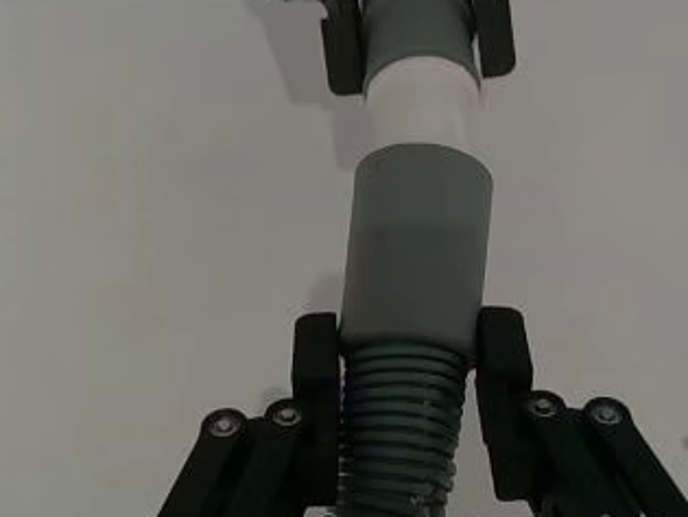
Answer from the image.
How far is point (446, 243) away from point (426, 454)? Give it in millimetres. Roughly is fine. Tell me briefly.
Roughly 40 millimetres.
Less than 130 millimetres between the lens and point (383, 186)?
No
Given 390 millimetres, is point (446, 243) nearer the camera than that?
Yes
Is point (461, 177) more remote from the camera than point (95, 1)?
No
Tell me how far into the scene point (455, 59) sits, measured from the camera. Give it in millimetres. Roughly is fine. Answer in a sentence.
Its depth is about 175 millimetres.
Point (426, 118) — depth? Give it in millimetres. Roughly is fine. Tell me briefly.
172 millimetres or so.
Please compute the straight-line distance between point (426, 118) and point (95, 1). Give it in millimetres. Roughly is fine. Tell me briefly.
139 millimetres
